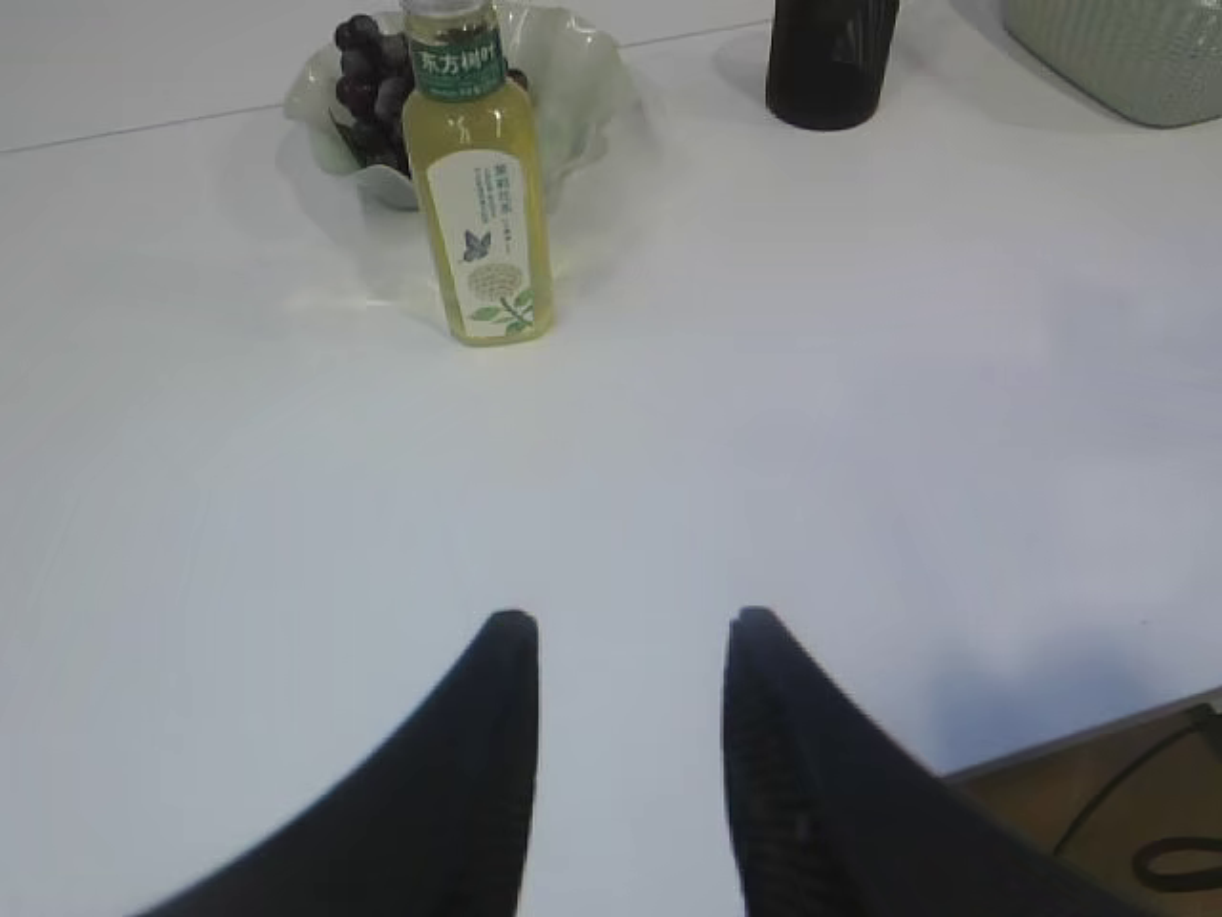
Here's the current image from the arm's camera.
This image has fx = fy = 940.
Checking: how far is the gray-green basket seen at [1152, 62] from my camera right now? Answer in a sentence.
Its depth is about 60.7 centimetres.
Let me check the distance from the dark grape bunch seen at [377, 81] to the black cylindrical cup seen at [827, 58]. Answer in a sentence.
It comes to 28.5 centimetres.
